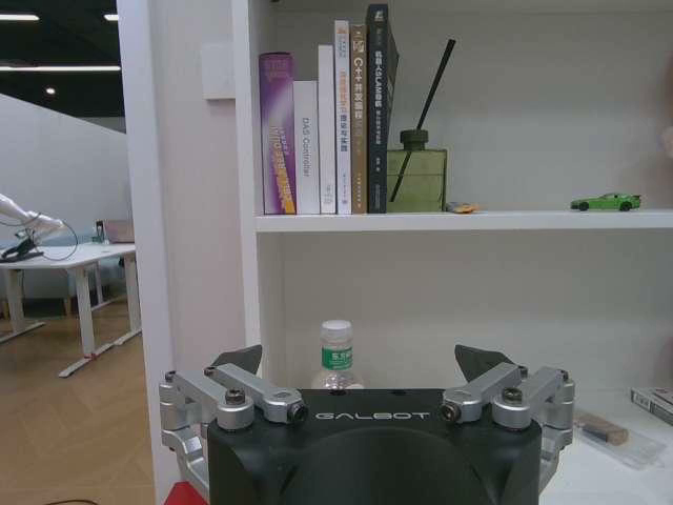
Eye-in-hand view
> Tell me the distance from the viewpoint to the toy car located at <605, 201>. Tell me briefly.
Somewhere near 55.8 cm.
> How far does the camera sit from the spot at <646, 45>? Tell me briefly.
I'd say 69.0 cm.
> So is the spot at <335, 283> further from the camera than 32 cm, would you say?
yes
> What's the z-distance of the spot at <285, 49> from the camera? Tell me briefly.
It's about 68.2 cm away.
